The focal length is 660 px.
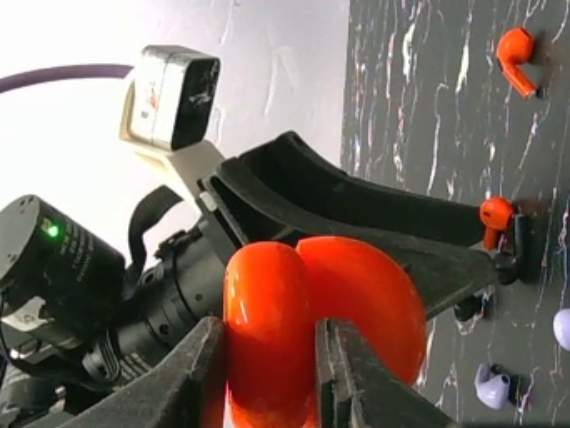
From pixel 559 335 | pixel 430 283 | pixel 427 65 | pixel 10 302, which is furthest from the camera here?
pixel 427 65

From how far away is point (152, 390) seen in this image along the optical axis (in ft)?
0.321

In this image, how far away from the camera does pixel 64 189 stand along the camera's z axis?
2.564 feet

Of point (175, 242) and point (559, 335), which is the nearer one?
point (559, 335)

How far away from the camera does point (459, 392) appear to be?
36.4 cm

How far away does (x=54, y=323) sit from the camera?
29.4 cm

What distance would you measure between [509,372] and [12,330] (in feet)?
0.757

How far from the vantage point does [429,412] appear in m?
0.088

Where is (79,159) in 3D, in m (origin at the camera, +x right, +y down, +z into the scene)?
(-0.239, -0.063, 0.776)

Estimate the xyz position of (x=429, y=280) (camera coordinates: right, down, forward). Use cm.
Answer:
(5.8, 2.7, 26.1)

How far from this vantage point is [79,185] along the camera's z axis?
782mm

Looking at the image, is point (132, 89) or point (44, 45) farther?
point (44, 45)

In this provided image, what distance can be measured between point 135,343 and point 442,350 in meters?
0.192

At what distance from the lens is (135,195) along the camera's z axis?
79.0 cm

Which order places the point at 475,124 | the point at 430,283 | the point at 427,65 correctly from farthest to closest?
the point at 427,65
the point at 475,124
the point at 430,283

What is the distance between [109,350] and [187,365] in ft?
0.708

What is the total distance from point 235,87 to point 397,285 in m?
0.633

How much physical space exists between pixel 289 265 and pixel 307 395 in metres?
0.029

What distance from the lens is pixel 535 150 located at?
11.18 inches

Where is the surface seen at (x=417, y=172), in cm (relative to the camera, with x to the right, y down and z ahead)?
(9.4, -2.9, 46.2)

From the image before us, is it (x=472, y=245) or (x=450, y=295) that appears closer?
(x=450, y=295)

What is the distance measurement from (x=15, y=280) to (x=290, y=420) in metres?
0.177

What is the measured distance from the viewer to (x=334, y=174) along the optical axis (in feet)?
1.100
